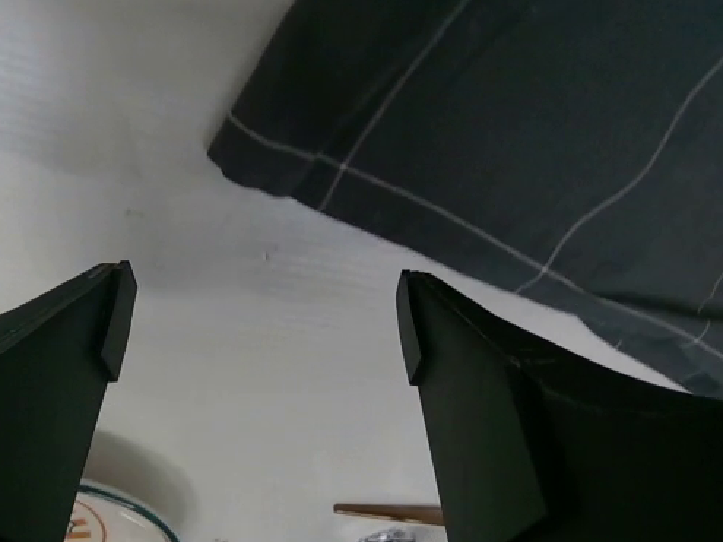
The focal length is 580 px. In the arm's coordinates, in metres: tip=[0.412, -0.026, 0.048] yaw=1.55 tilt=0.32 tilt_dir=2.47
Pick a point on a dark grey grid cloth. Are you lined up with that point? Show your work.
Dark grey grid cloth: at (504, 79)
Spot straight below the gripper: (243, 204)
Offset right in the picture ≈ 0.070 m
Offset up in the picture ≈ 0.040 m
Picture right, in the arm's axes = (cos(yaw), sin(yaw)) = (cos(1.55), sin(1.55)) = (0.021, 1.000)
Picture up, in the arm's axes = (-sin(yaw), cos(yaw)) = (-1.000, 0.021)
Move = offset right × picture right + offset up × picture up = 0.070 × (0.021, 1.000) + 0.040 × (-1.000, 0.021) = (-0.039, 0.071) m
Goal = tip + move = (0.412, -0.026) + (-0.039, 0.071) = (0.373, 0.045) m
Distance to move = √((-0.039)² + 0.071²) = 0.081 m
Lined up (within 0.02 m)? 0.081 ≥ 0.02, so no
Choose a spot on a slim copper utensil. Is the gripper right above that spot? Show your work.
Slim copper utensil: at (399, 513)
Spot straight below the gripper: (243, 204)
Offset right in the picture ≈ 0.083 m
Offset up in the picture ≈ -0.238 m
Picture right, in the arm's axes = (cos(yaw), sin(yaw)) = (cos(1.55), sin(1.55)) = (0.021, 1.000)
Picture up, in the arm's axes = (-sin(yaw), cos(yaw)) = (-1.000, 0.021)
Move = offset right × picture right + offset up × picture up = 0.083 × (0.021, 1.000) + (-0.238) × (-1.000, 0.021) = (0.240, 0.078) m
Goal = tip + move = (0.412, -0.026) + (0.240, 0.078) = (0.652, 0.052) m
Distance to move = √(0.240² + 0.078²) = 0.252 m
Lined up (within 0.02 m)? 0.252 ≥ 0.02, so no
